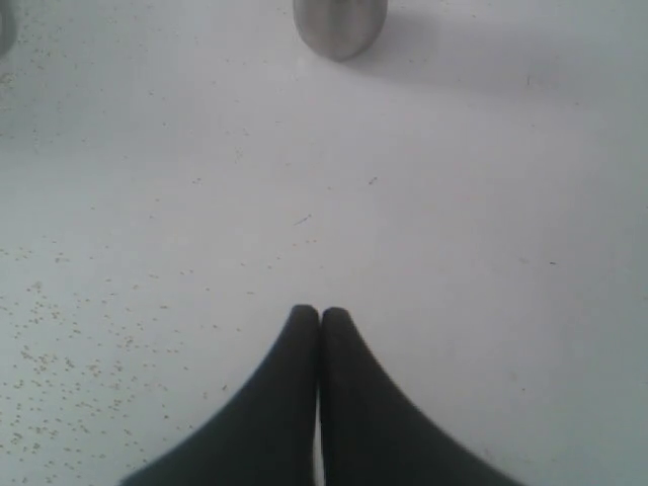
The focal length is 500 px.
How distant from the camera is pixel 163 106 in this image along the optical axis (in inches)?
15.70

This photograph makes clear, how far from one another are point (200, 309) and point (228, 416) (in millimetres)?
283

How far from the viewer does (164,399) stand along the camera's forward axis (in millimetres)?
324

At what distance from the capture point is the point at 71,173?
0.377m

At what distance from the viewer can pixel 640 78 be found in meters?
0.416

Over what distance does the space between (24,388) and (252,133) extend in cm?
23.4

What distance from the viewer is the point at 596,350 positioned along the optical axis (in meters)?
0.339

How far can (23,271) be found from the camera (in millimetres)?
351

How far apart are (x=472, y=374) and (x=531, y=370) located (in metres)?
0.039

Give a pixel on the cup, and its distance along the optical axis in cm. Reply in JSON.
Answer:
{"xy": [339, 22], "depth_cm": 37.3}

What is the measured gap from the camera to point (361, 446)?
66 mm

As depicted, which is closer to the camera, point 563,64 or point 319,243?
point 319,243

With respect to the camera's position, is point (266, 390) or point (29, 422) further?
point (29, 422)

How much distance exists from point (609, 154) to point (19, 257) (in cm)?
44.3

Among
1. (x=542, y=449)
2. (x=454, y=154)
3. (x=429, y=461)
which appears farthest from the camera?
(x=454, y=154)

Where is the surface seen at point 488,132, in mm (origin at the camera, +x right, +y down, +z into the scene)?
(131, -71, 397)

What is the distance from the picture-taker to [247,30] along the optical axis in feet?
1.401

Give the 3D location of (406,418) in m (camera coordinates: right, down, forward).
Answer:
(0.012, 0.029, 0.074)
